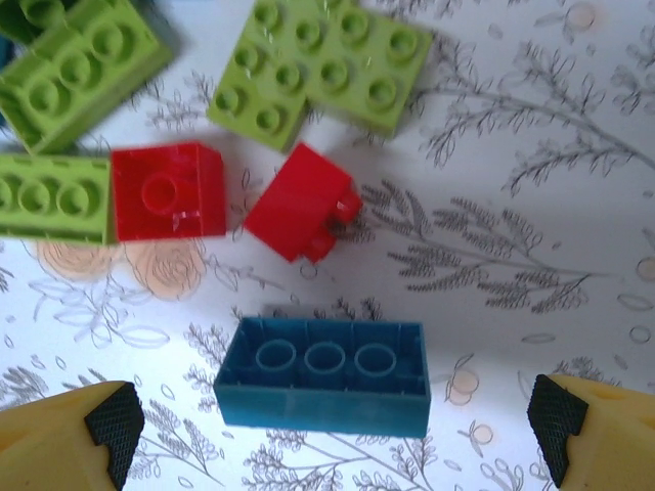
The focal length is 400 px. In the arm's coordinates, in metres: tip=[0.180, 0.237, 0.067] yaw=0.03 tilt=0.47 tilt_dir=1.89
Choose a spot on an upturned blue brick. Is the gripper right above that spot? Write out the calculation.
Upturned blue brick: at (323, 374)
Going straight down, the gripper lands at: (349, 359)
Error right in the picture ≈ -0.007 m
Error up in the picture ≈ -0.003 m
Picture right, in the arm's axes = (cos(yaw), sin(yaw)) = (cos(0.03), sin(0.03)) = (1.000, 0.030)
Picture up, in the arm's axes = (-sin(yaw), cos(yaw)) = (-0.030, 1.000)
Move = error right · picture right + error up · picture up = -0.007 · (1.000, 0.030) + (-0.003) · (-0.030, 1.000) = (-0.007, -0.003) m
New position = tip + move = (0.180, 0.237) + (-0.007, -0.003) = (0.173, 0.234) m
Length of the move = √((-0.007)² + (-0.003)²) = 0.008 m
Lined up (within 0.02 m)? 0.008 < 0.02, so yes
